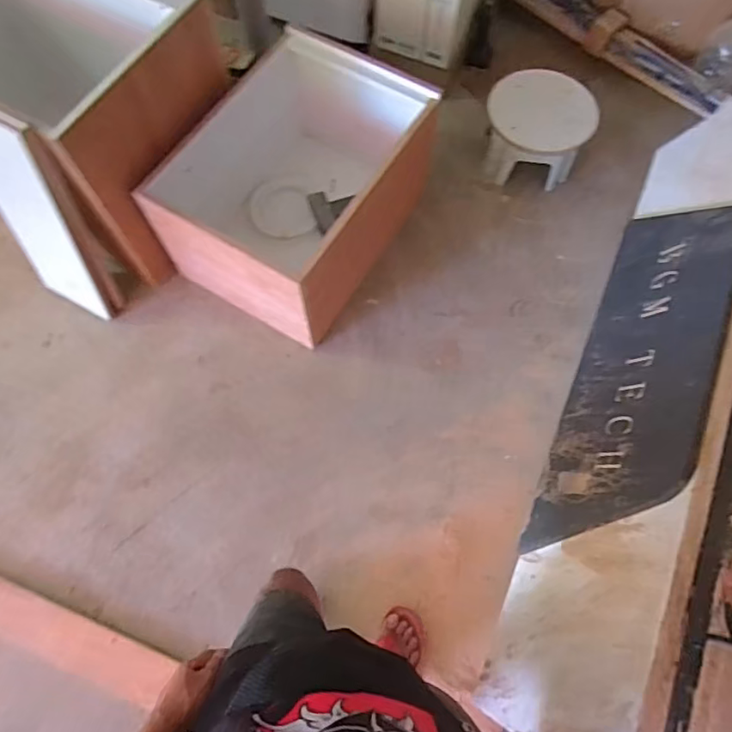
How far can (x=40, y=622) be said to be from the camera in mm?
1262

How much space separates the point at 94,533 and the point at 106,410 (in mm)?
323

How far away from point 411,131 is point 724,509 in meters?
1.142

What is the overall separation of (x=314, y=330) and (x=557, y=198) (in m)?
1.021

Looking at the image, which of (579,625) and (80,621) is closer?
(579,625)

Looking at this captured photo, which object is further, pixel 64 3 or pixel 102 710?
pixel 64 3

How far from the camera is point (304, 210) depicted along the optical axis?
165.0cm

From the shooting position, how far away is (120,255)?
56.78 inches

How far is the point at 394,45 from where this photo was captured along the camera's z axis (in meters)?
1.787

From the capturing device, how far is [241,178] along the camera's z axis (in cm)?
158.0

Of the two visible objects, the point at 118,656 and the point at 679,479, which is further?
the point at 118,656

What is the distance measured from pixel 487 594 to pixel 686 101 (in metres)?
1.631

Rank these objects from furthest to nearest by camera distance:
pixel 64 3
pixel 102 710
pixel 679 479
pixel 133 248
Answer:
1. pixel 64 3
2. pixel 133 248
3. pixel 102 710
4. pixel 679 479

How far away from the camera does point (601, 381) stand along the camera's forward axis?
1039 millimetres

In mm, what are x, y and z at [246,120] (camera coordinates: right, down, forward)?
(-341, -698, 1511)

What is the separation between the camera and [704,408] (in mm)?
823

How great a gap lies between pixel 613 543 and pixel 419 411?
27.35 inches

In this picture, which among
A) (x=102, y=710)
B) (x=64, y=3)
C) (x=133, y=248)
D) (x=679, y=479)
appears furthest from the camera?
(x=64, y=3)

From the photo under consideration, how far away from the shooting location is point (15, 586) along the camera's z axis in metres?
1.290

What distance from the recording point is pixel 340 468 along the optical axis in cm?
139.1

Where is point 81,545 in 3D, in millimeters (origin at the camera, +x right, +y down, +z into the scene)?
(-714, 451, 1331)

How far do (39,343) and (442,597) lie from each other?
1307 millimetres

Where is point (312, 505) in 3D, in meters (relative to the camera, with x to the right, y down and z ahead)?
(-0.138, 0.359, 1.366)
